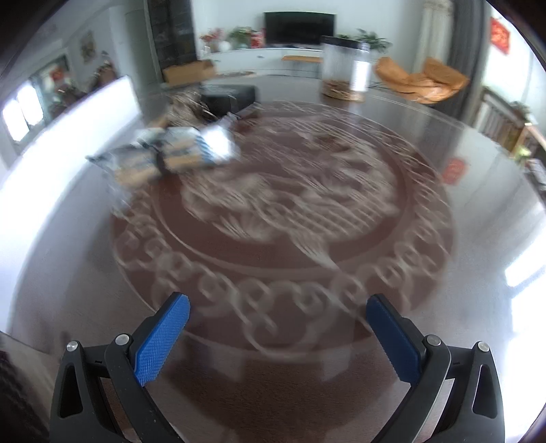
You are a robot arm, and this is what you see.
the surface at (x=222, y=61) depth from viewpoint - 202 cm
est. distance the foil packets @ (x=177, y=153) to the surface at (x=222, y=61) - 293 cm
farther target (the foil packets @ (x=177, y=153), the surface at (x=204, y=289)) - The foil packets @ (x=177, y=153)
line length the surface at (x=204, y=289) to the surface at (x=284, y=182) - 11 cm
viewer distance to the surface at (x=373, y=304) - 10 cm
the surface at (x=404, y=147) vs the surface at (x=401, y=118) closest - The surface at (x=404, y=147)
